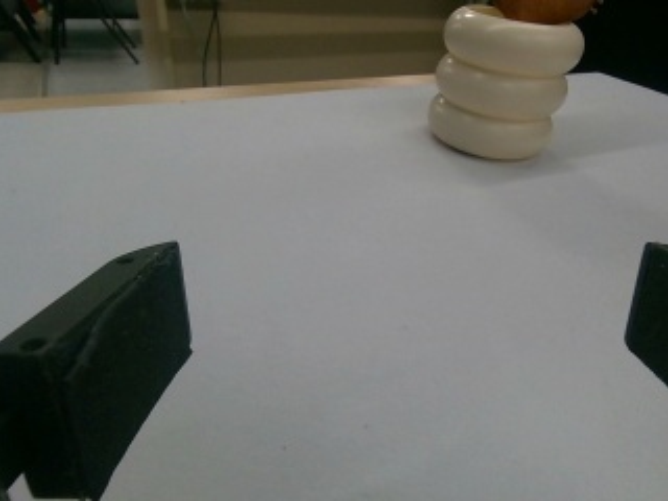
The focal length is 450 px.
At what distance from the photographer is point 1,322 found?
19.1 cm

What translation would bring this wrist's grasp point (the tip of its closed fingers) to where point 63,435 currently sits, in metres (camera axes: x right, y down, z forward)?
(-0.051, 0.022, -0.051)

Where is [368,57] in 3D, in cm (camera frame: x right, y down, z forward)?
(12.6, -69.5, 162.4)

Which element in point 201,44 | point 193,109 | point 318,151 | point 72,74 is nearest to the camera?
point 318,151

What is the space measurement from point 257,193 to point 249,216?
2.8 cm

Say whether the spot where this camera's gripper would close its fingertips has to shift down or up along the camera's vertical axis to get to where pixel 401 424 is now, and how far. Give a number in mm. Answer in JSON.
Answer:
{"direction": "down", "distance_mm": 61}

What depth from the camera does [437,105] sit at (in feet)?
1.200

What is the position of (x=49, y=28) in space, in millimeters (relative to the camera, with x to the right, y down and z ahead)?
(-1949, -1526, 3201)

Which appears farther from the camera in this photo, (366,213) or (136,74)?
(136,74)

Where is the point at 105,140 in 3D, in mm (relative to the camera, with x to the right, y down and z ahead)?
(-164, -79, 335)

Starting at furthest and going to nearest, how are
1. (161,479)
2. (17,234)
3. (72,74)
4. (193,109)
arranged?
1. (72,74)
2. (193,109)
3. (17,234)
4. (161,479)

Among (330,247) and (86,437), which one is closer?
(86,437)

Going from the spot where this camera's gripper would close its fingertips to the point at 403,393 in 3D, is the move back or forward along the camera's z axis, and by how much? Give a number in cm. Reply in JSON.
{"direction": "forward", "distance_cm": 6.3}

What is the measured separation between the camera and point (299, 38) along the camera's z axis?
1529 millimetres

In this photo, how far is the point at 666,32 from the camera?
81.5cm

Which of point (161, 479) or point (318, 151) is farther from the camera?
point (318, 151)

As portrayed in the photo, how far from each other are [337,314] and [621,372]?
0.126 m

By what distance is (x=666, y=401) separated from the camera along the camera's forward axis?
177 mm

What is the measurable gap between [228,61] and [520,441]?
1.564 m

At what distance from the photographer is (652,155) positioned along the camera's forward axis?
1.299 feet

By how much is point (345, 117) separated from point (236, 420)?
1.016 feet

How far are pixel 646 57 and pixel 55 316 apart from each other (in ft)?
3.607

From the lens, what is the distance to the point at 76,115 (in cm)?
36.6

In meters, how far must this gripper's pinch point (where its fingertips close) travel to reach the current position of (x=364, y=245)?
0.141

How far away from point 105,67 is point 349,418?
10.367 ft

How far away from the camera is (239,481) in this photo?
0.473 ft

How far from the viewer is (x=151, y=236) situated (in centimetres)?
24.5
